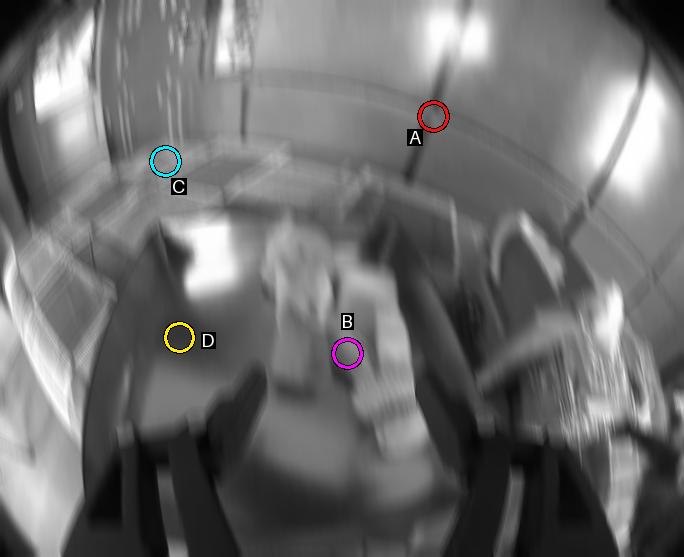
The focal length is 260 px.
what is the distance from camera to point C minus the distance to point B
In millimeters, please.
around 216 mm
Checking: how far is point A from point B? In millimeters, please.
around 438 mm
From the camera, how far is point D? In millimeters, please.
around 206 mm
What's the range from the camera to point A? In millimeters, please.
around 367 mm
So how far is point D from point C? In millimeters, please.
around 440 mm
